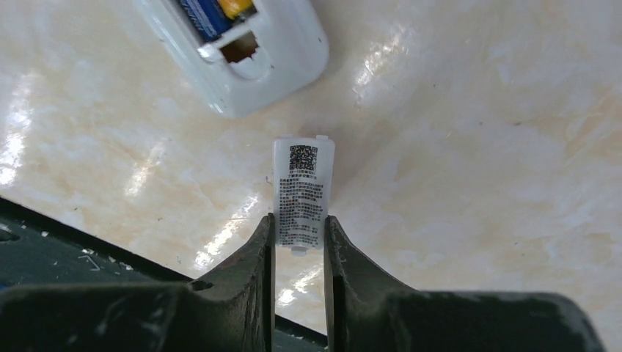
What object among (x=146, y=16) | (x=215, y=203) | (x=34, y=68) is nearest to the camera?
(x=146, y=16)

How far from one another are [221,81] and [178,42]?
1.7 centimetres

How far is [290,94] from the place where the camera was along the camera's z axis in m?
0.129

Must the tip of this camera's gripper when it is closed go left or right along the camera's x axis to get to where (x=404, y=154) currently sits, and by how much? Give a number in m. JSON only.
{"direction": "right", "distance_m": 0.047}

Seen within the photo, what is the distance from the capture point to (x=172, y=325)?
1.24 inches

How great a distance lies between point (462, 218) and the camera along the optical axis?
0.554 ft

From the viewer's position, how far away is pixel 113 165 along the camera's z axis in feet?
0.486

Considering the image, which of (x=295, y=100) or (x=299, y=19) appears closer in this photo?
(x=299, y=19)

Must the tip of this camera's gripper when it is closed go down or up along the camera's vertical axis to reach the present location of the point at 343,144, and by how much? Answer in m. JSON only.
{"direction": "up", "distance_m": 0.036}

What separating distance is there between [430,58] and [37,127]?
16.7 centimetres

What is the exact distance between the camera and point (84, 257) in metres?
0.182

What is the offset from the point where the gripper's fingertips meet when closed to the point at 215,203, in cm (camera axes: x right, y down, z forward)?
(-4.5, -0.8, 1.3)

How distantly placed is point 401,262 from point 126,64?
171 millimetres

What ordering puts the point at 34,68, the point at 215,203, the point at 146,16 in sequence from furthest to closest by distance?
the point at 215,203 → the point at 34,68 → the point at 146,16

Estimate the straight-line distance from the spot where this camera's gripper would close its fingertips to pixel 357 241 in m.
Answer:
0.045

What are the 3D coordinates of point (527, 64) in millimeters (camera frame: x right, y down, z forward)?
(84, -44, 122)

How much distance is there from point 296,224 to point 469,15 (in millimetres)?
105

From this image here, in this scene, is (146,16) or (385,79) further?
(385,79)

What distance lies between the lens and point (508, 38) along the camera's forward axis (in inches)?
4.56

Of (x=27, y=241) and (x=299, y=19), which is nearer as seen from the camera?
(x=299, y=19)

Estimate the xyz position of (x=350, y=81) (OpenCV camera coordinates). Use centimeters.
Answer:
(1.6, -3.8, 12.5)

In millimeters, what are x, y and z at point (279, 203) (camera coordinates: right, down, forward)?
(-14, 11, 135)

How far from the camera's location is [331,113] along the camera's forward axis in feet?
0.437

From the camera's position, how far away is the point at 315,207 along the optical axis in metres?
0.136

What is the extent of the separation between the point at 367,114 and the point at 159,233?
12.8 centimetres

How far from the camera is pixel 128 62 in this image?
121mm

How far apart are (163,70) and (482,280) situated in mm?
212
